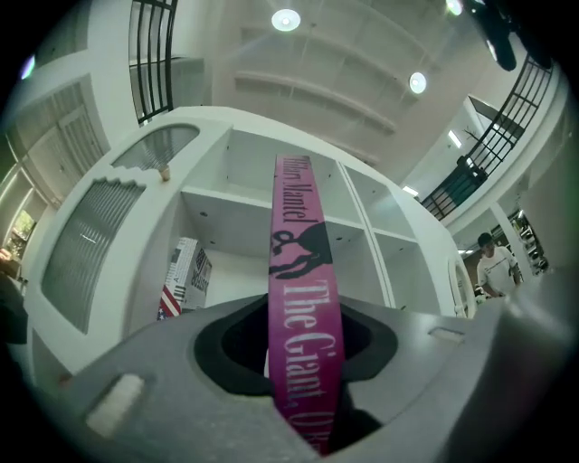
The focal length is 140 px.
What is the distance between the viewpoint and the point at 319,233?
0.300 feet

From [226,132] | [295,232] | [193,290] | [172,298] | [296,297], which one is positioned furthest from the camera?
[226,132]

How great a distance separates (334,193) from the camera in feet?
1.49

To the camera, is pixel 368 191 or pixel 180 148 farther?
pixel 368 191

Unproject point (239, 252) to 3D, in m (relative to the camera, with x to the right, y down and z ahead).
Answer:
(-0.157, 0.074, 0.396)

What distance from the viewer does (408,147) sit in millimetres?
2599

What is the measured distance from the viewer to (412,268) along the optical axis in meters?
0.38

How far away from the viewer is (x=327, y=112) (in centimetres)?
243.3

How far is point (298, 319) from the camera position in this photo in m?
0.06

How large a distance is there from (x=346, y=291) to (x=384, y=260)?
11.88 inches

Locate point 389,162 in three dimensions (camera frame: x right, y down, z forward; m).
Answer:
(2.840, -1.915, 3.219)

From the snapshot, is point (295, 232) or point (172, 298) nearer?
point (295, 232)

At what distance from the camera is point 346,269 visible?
1.103 feet

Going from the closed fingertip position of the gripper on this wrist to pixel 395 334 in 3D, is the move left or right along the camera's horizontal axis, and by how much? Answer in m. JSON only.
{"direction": "right", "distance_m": 0.037}

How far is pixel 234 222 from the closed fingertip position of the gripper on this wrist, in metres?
0.21

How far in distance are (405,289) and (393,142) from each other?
4100mm

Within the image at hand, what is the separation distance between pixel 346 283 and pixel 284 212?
308 millimetres

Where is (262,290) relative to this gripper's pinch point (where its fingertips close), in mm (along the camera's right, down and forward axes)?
(-92, 132, 271)

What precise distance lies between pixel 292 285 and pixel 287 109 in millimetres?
3571

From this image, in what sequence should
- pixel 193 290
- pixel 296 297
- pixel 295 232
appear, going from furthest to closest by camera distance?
pixel 193 290, pixel 295 232, pixel 296 297

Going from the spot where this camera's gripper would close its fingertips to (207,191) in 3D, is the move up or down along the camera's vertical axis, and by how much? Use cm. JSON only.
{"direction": "up", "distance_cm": 11.8}

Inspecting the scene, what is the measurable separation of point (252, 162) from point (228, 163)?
9.2 cm

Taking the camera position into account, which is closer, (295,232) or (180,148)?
(295,232)

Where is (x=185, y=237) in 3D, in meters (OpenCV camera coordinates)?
(-0.217, 0.018, 0.242)

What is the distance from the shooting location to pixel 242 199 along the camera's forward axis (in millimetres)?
228

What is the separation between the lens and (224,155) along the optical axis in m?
0.39

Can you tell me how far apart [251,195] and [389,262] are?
2.052 feet
